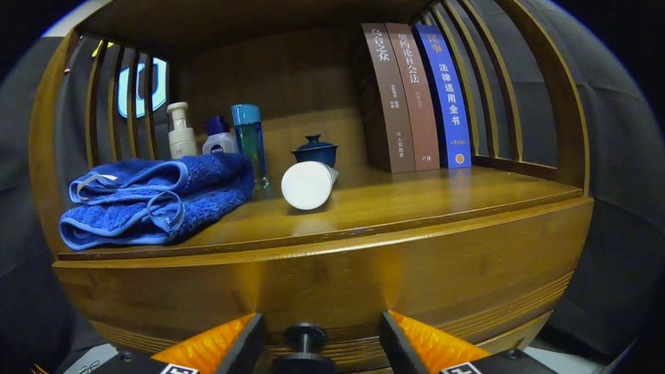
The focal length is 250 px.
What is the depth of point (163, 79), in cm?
36.2
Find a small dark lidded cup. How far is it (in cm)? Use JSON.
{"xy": [314, 151], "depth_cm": 34.0}
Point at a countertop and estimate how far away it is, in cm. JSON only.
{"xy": [437, 200], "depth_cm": 16.0}
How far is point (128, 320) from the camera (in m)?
0.141
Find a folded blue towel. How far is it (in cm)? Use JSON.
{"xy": [155, 200], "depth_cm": 13.8}
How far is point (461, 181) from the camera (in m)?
0.210
